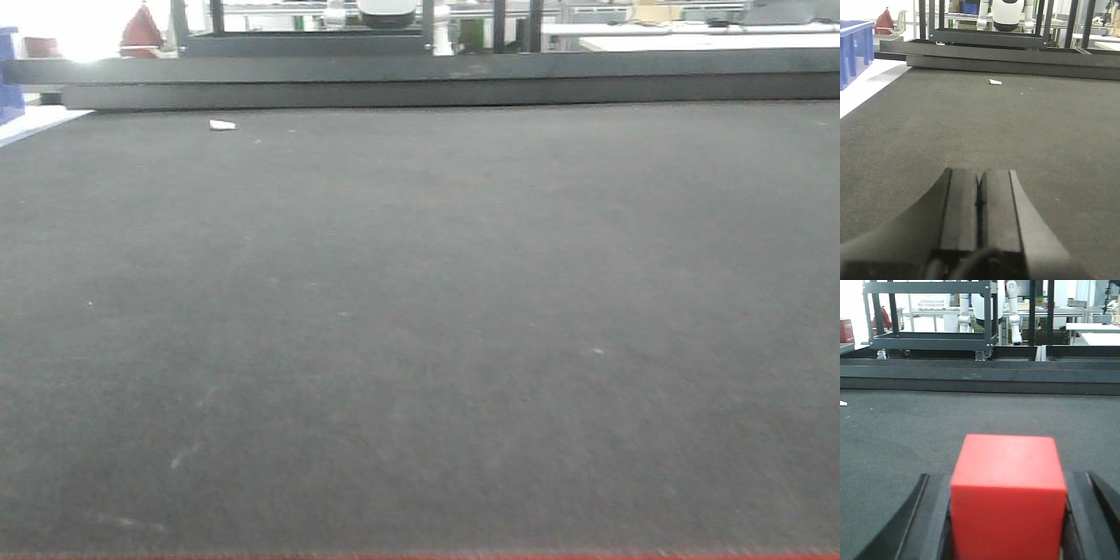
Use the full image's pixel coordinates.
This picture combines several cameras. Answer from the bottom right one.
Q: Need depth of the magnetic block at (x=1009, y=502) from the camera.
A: 9.0 centimeters
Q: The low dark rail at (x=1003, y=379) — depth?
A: 97.5 centimeters
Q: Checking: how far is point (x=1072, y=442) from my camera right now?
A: 67.1 centimeters
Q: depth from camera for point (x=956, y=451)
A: 66.5 centimeters
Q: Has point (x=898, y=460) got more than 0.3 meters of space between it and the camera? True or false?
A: True
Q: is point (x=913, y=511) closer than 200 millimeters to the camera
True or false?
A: True
